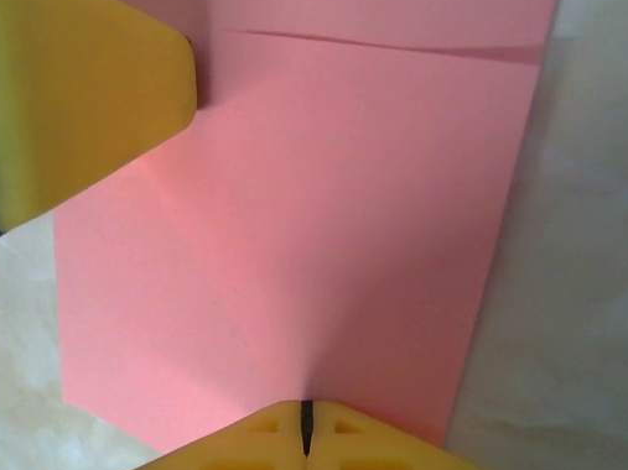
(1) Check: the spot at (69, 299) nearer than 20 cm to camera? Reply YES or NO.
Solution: YES
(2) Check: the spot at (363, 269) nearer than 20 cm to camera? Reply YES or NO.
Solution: YES
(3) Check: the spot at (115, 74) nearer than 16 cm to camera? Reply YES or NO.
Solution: YES
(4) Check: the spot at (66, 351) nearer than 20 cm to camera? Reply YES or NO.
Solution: YES
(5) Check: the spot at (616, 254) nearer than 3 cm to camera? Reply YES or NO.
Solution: NO
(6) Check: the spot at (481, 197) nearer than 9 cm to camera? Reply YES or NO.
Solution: YES
